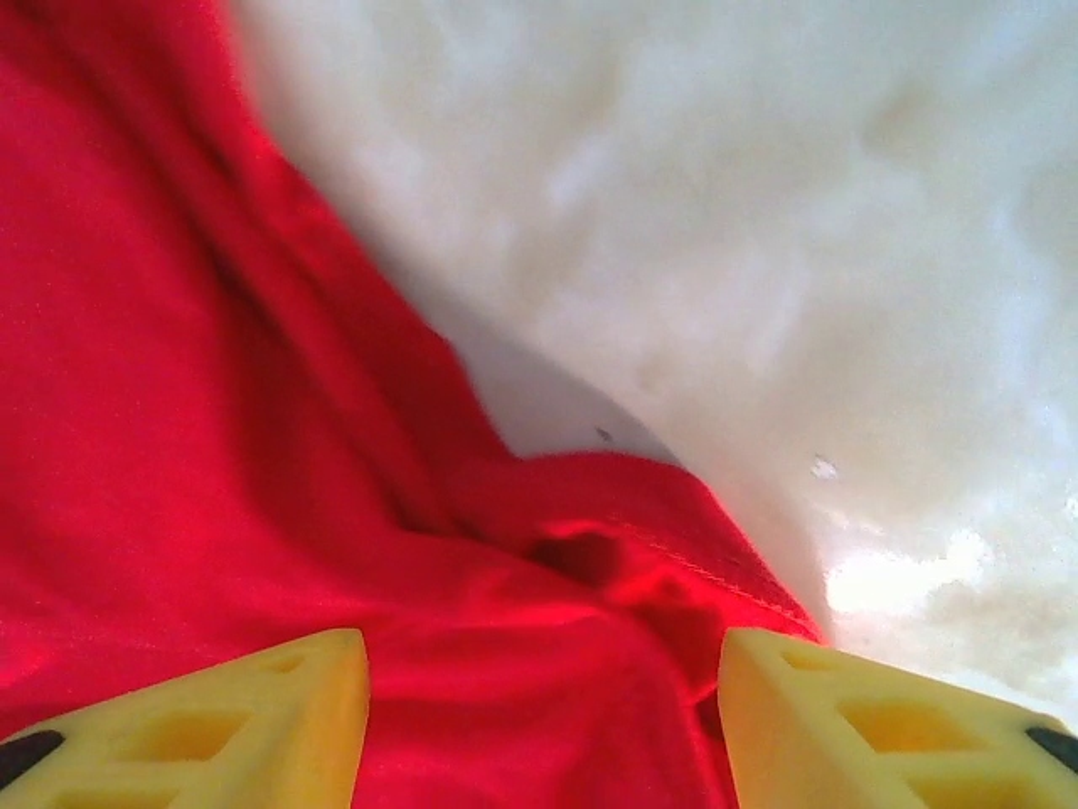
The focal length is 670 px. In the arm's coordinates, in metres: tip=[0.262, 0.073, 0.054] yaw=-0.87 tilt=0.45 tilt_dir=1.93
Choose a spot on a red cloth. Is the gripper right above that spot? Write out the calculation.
Red cloth: at (253, 462)
Where the gripper would land: (629, 535)
Error right in the image ≈ -0.090 m
Error up in the image ≈ 0.003 m
Image right, in the arm's axes = (cos(yaw), sin(yaw)) = (cos(-0.87), sin(-0.87)) = (0.645, -0.764)
Image up, in the arm's axes = (-sin(yaw), cos(yaw)) = (0.764, 0.645)
Move = error right · image right + error up · image up = -0.090 · (0.645, -0.764) + 0.003 · (0.764, 0.645) = (-0.056, 0.071) m
Target = tip + move = (0.262, 0.073) + (-0.056, 0.071) = (0.206, 0.144) m
Distance to move = √((-0.056)² + 0.071²) = 0.090 m
Lined up (within 0.02 m)? 0.090 ≥ 0.02, so no
